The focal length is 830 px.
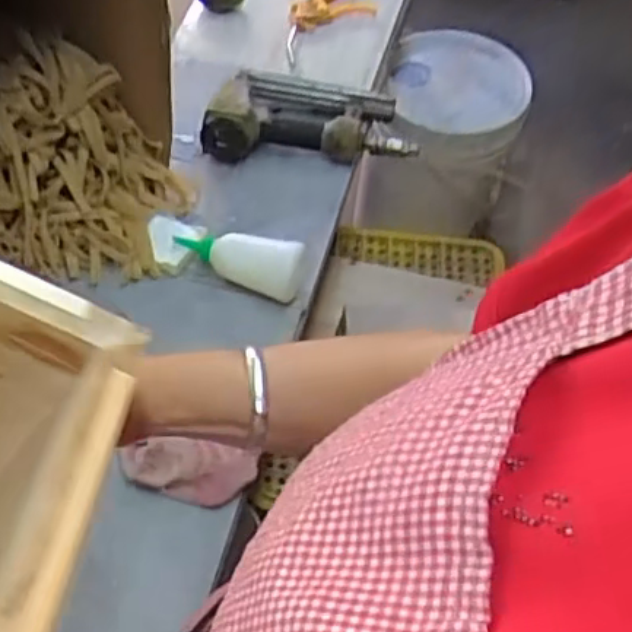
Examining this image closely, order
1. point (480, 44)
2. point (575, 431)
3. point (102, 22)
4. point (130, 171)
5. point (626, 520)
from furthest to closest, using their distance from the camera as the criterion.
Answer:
point (480, 44) → point (130, 171) → point (102, 22) → point (575, 431) → point (626, 520)

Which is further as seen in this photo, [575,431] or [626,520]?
[575,431]

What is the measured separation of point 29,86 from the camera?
0.892 metres

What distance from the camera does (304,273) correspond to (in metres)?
0.926

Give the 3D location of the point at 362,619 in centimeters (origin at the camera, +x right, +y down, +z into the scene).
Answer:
(1.4, 8.8, 24.0)

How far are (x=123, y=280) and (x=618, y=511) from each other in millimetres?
764

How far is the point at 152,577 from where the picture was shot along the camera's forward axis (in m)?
0.734

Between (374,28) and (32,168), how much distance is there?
1.891ft

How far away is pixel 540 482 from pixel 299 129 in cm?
87.3

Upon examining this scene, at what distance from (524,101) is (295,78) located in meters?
0.604

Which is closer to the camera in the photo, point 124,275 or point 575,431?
point 575,431

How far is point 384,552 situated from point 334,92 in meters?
0.966

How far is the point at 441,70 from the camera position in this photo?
5.443ft

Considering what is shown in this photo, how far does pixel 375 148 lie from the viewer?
1060mm

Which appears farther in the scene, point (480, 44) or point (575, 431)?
point (480, 44)

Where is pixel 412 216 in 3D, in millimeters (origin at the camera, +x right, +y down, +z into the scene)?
(183, -192, 1741)

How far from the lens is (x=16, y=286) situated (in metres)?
0.331

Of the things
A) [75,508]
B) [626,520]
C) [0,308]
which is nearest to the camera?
[626,520]

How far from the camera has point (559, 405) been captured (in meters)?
0.257

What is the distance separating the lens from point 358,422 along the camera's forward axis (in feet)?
1.059

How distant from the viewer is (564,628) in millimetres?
206

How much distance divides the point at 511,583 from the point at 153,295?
2.423 feet

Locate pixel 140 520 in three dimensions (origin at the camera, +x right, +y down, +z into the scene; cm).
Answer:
(-16.1, 18.8, 74.1)
